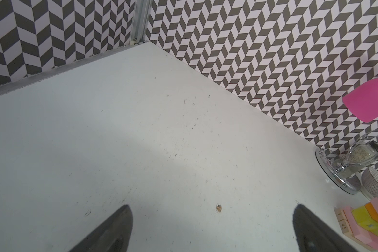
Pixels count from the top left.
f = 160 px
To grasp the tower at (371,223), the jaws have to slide right.
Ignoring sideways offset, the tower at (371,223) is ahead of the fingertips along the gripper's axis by 14.3 cm.
